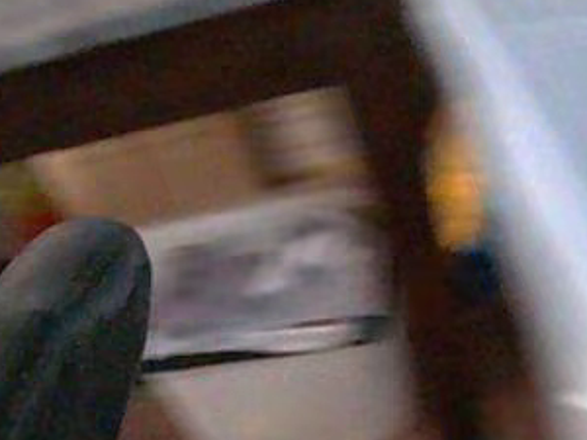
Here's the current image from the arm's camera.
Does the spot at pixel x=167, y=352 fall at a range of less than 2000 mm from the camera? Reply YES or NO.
YES

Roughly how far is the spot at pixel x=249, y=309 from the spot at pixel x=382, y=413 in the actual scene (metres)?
0.217 m

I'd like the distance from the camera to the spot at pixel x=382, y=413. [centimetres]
100.6 cm from the camera.

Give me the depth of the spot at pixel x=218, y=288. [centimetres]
Its depth is about 104.3 cm.

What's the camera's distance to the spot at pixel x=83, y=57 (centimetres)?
The spot at pixel x=83, y=57 sits about 56.9 cm away.

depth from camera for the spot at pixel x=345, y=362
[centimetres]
It's 94.4 cm away.

